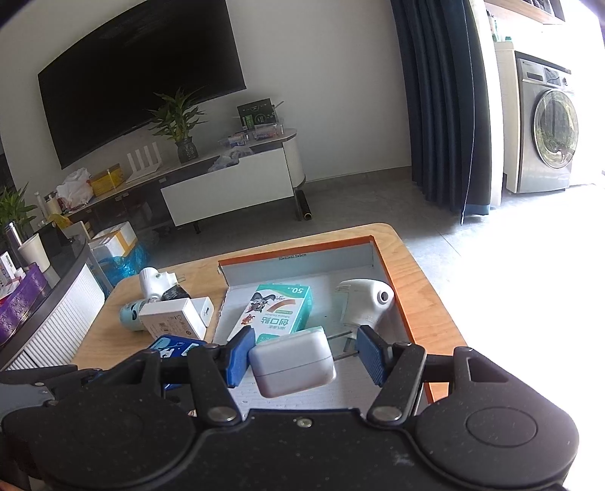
Q: Pixel (182, 218) is less than 60 cm from camera, true?
A: no
Q: What distance is pixel (376, 116) from the camera at? No need to be exact.
A: About 138 cm from the camera.
Q: From this vantage point, how far off is pixel (343, 86)? No need to be exact.
A: Around 128 cm.
Q: How far back from the lens is pixel (418, 371)? No need to be exact.
A: Somewhere near 7 cm.
Q: Find the distance between pixel (442, 196) and the camera. No need to be exact.
A: Its depth is about 119 cm.
Q: Give the depth of pixel (337, 145) relative to the camera. No need to be exact.
A: Close to 148 cm.
